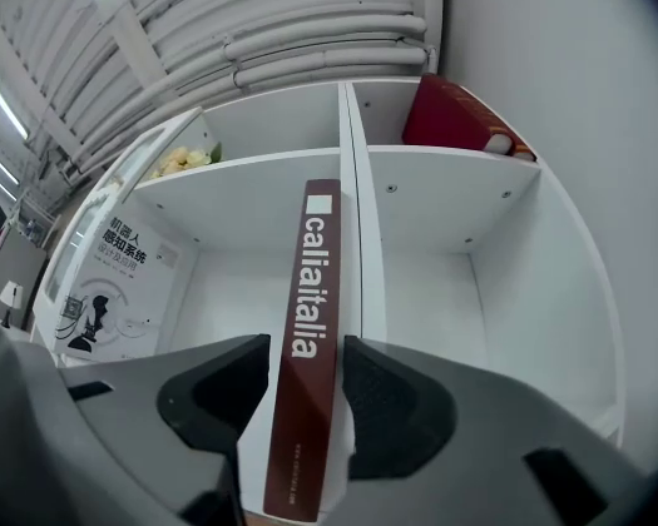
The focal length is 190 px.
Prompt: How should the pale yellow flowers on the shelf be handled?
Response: Gently, without crushing the petals.

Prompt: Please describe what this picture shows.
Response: A gripper's two jaws are positioned around an upright reddish-brown book in front of a white shelving unit that holds a few other items.

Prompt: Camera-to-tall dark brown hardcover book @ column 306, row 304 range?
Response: Around 11.0 cm.

